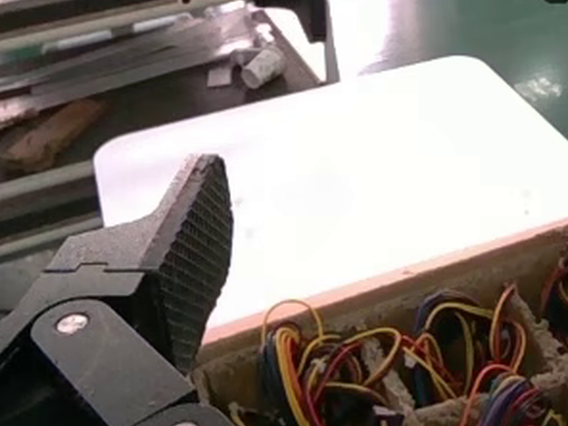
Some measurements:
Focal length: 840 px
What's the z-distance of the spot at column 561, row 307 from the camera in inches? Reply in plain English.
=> 20.0 in.
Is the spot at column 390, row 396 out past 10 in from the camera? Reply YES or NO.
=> YES
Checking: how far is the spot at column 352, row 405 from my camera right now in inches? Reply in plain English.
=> Around 18.2 in.
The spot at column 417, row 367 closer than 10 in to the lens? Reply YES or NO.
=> NO
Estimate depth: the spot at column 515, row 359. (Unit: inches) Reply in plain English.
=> I'd estimate 18.6 in.
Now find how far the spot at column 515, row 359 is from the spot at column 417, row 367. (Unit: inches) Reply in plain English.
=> About 2.2 in apart.
